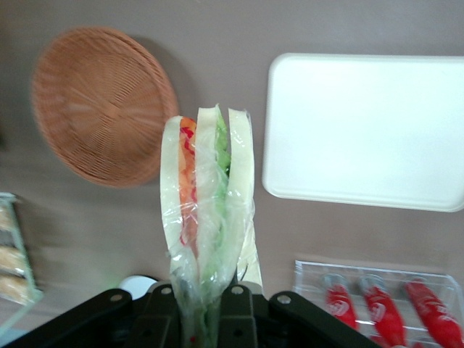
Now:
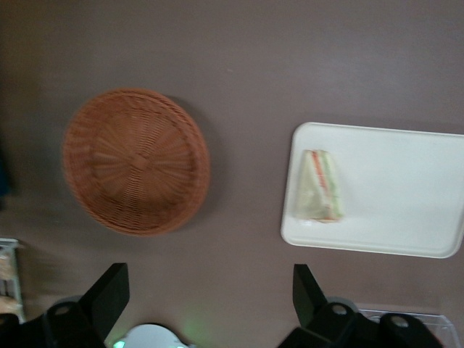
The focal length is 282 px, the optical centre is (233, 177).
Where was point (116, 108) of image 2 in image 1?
[80, 52]
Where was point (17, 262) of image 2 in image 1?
[15, 215]
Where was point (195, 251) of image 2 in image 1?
hidden
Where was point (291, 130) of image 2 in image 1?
[268, 65]
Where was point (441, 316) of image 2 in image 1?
[448, 276]
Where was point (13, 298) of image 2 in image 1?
[16, 248]
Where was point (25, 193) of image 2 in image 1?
[13, 148]
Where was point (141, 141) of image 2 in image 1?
[110, 87]
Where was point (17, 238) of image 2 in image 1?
[13, 193]
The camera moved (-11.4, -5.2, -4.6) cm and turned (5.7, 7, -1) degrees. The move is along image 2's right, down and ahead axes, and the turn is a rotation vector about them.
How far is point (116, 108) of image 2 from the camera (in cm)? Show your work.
Match in image 1: (80, 52)
Lens distortion: small
With the camera's turn undone = (80, 52) rotated by (-5.7, -7, 1) degrees = (42, 73)
Parallax in x = 42 − 116 = -74 px
Pixels from centre = 42 − 233 = -191 px
Depth = (focal length × move right − pixels from centre × move ahead) ÷ parallax = (282 × (-11.4) − (-191) × (-4.6)) ÷ (-74) = (-3214.8 − 878.6) ÷ (-74) = -4093.4 ÷ (-74) = 55.3 cm
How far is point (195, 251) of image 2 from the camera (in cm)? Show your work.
Match in image 1: hidden, so can't triangulate
Depth ≈ 64.4 cm
